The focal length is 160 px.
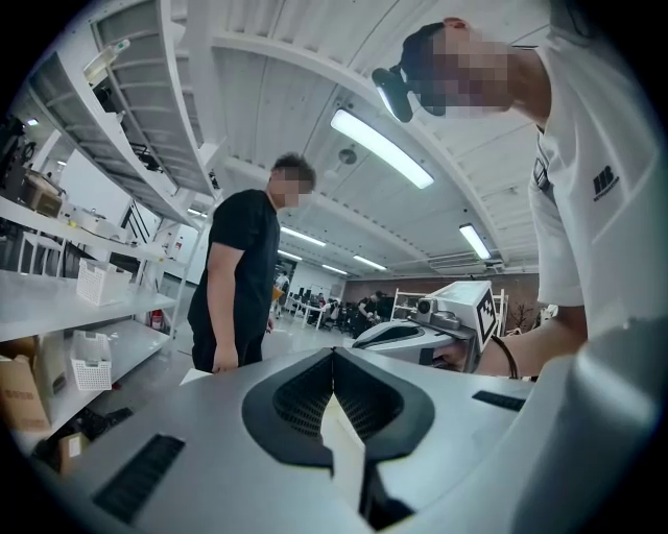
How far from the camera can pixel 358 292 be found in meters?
5.96

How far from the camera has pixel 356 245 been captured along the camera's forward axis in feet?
15.68

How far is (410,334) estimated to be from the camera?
192 millimetres

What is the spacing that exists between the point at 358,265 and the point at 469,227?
3.76 metres

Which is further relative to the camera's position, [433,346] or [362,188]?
[362,188]

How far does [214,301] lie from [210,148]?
2501 mm

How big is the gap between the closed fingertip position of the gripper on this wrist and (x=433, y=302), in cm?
15.0

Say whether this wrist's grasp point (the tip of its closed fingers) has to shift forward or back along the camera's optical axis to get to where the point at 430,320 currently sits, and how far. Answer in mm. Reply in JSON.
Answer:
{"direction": "forward", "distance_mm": 72}

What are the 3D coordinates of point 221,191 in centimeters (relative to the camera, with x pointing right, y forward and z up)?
(-137.8, 159.5, 96.3)

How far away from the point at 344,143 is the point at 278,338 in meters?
2.68

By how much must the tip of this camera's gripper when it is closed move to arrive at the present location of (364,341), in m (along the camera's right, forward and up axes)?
(0.034, 0.090, -0.045)

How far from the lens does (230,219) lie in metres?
0.52

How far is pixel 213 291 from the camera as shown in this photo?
1.555 feet

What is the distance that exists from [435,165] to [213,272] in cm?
240.8

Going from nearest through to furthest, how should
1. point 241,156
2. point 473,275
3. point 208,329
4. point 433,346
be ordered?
point 433,346
point 208,329
point 241,156
point 473,275

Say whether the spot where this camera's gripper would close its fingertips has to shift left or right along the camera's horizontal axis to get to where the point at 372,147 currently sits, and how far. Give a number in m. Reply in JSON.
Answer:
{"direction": "right", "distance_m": 0.366}

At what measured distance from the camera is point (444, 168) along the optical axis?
1.35 meters

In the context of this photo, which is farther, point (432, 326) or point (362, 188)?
point (362, 188)

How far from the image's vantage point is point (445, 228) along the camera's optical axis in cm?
273.4

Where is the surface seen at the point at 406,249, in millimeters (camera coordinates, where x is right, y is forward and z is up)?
(1843, 3747, 486)

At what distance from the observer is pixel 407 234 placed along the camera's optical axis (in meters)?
3.39

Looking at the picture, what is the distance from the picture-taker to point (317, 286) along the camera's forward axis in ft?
18.98

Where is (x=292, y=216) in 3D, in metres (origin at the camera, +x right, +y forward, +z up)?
(-1.062, 3.941, 1.381)

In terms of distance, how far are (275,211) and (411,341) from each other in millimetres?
809

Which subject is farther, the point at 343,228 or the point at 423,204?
the point at 343,228

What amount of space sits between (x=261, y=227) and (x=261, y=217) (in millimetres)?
45

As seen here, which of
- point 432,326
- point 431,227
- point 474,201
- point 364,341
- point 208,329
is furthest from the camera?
point 431,227
